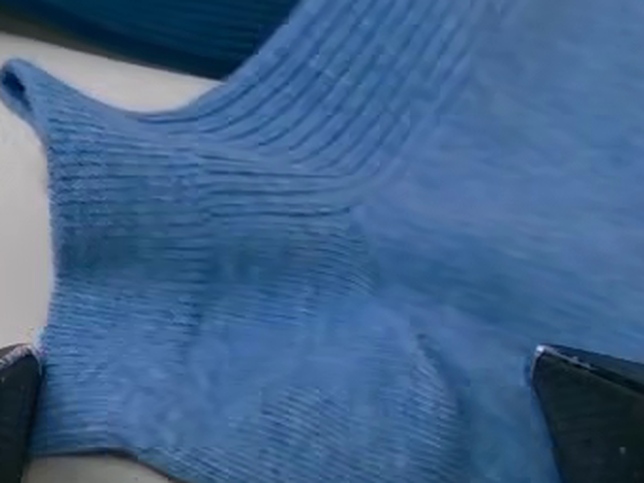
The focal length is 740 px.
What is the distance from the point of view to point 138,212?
99 mm

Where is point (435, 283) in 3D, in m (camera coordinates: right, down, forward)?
(0.016, 0.007, 0.112)

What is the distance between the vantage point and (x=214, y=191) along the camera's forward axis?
0.343 ft

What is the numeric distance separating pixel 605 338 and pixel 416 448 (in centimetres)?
4.0

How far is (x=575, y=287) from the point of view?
0.118 m

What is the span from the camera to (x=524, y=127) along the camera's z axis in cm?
14.2

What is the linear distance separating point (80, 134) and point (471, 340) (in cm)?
6.1

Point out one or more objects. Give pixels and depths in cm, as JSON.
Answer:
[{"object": "cuff", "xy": [131, 221], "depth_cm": 9.8}]

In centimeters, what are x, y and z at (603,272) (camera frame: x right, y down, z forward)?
(4.4, 0.5, 12.2)

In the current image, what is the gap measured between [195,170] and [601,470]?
0.210 feet

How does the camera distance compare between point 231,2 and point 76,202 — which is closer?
point 76,202

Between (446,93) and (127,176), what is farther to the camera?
(446,93)

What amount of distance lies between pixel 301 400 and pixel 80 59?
0.306 feet

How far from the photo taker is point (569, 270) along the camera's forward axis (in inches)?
4.71

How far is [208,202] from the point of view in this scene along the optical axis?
10.3cm

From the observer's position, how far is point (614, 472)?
8.4cm

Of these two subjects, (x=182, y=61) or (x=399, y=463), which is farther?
(x=182, y=61)

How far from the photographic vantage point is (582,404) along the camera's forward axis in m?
0.090
